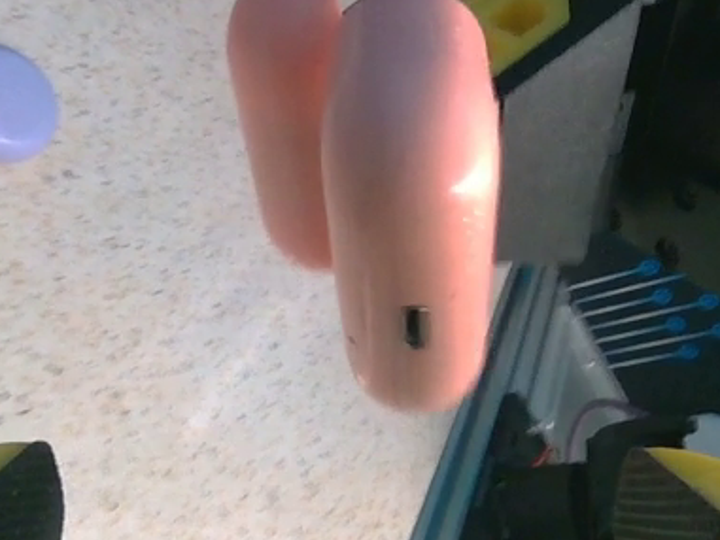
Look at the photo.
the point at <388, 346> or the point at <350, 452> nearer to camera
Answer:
the point at <388, 346>
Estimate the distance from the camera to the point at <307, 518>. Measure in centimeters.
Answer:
38.7 cm
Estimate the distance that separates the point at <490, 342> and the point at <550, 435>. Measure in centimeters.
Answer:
10.9 cm
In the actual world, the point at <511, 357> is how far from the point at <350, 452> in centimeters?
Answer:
25.3 cm
